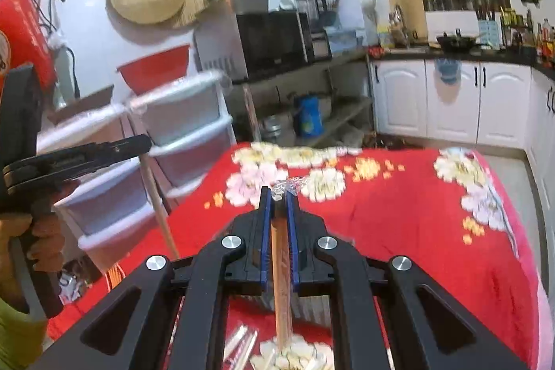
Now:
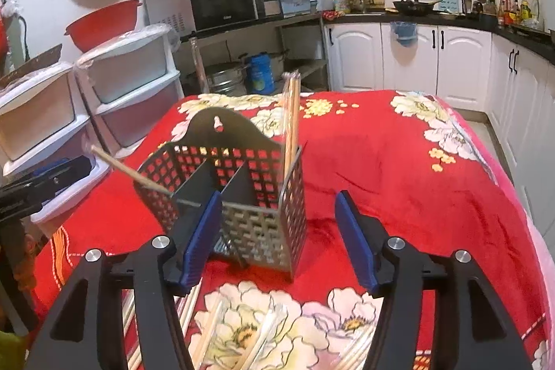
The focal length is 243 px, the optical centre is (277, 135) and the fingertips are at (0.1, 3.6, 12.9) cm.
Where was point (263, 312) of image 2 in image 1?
[307, 359]
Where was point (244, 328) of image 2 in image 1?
out of view
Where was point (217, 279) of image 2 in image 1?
[271, 331]
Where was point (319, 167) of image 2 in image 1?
[365, 235]
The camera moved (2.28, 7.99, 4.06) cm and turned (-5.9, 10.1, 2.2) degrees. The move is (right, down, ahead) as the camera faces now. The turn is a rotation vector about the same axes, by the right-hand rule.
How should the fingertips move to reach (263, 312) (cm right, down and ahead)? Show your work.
Same point in image 1: (307, 359)
Lens distortion: too large to triangulate
Depth by eye ≈ 19.3 cm
Right of the camera ≈ -1.4 cm
Down from the camera ≈ 17.6 cm
Offset = (right, down, depth) - fingertips = (-1.4, 17.6, 19.3) - (0.1, 3.6, 12.9) = (-1.5, 14.0, 6.4) cm
Between the fingers? no
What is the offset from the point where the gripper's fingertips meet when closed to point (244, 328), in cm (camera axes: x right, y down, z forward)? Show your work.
Same point in image 1: out of view, so can't triangulate
Depth by eye ≈ 17.8 cm
Right of the camera ≈ -3.2 cm
Down from the camera ≈ 18.7 cm
Offset = (right, down, depth) - fingertips = (-3.2, 18.7, 17.8) - (0.1, 3.6, 12.9) = (-3.3, 15.1, 4.9) cm
Between the fingers? no
